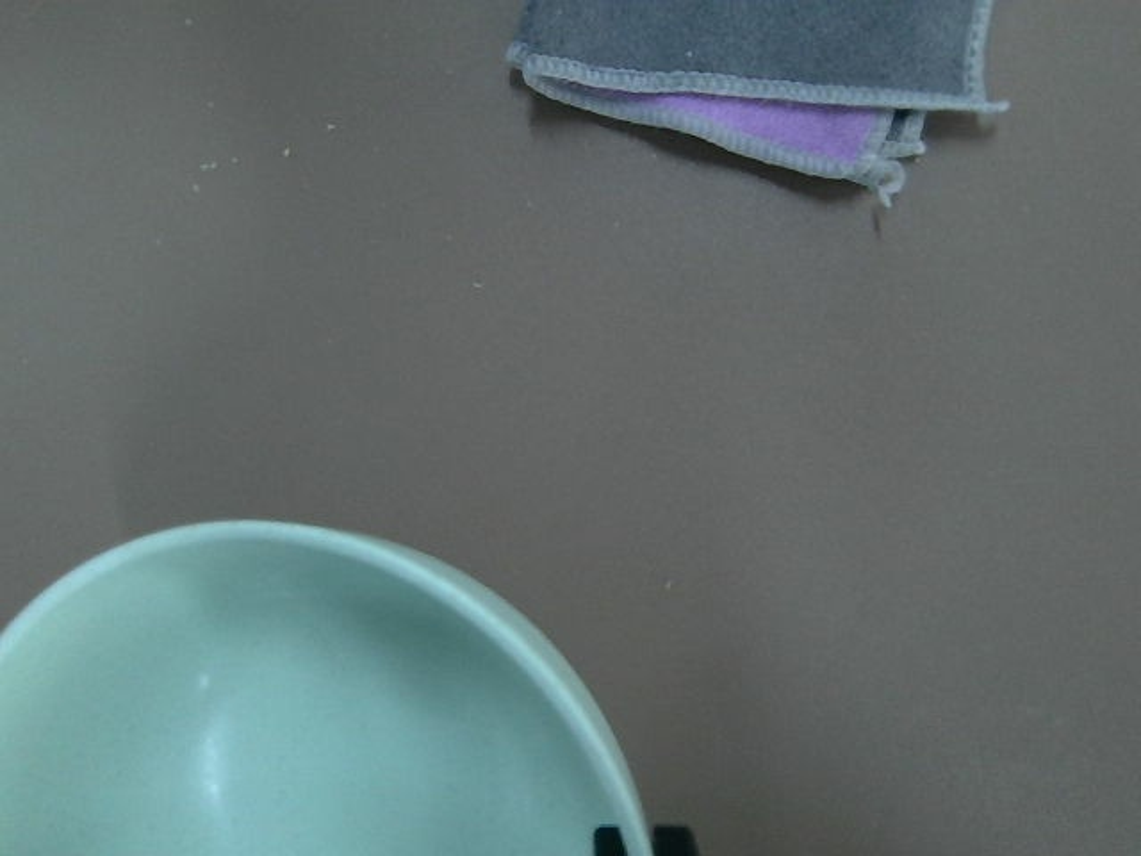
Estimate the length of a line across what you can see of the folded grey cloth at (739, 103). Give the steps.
Physical span ≈ 12.5 cm
Opposite edges: (564, 103), (1008, 103)
Span in pixels = 1008 − 564 = 444 px
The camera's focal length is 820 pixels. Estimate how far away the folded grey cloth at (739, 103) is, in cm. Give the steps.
Depth = focal length × physical span ÷ span in pixels = 820 × 12.5 ÷ 444 = 23.1 cm
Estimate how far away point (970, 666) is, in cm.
23.2
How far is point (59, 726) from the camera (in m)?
0.186
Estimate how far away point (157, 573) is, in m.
0.187
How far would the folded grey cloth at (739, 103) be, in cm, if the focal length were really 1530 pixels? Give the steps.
Depth = focal length × physical span ÷ span in pixels = 1530 × 12.5 ÷ 444 = 43.1 cm
